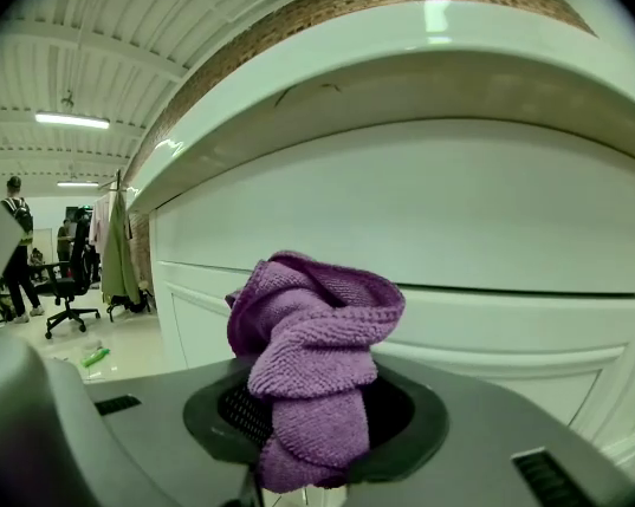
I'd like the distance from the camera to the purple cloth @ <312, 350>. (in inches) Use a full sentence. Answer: Measured from the camera, the purple cloth @ <312, 350> is 2.3in away.
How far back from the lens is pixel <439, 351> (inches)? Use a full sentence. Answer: In camera coordinates, pixel <439, 351> has a depth of 3.0in.
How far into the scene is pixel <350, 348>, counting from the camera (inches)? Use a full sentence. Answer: From where the picture was taken, pixel <350, 348> is about 2.3in away.
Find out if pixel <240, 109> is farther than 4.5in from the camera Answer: no
